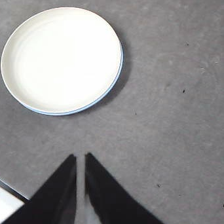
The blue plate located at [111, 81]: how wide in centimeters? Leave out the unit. 20.1
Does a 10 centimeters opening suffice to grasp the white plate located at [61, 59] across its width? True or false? false
